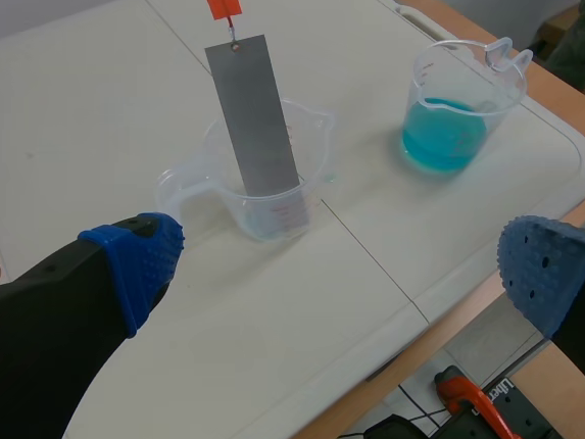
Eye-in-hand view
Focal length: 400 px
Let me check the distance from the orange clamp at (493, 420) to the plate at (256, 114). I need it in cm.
Approximately 42.1 centimeters
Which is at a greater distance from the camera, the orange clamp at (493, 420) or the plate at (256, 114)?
The orange clamp
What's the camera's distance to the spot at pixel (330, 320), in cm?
Approximately 31.0 centimeters
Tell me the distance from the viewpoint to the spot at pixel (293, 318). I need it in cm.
Approximately 31.1 centimeters
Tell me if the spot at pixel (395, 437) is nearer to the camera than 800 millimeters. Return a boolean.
True
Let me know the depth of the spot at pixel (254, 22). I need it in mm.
Approximately 500 millimeters
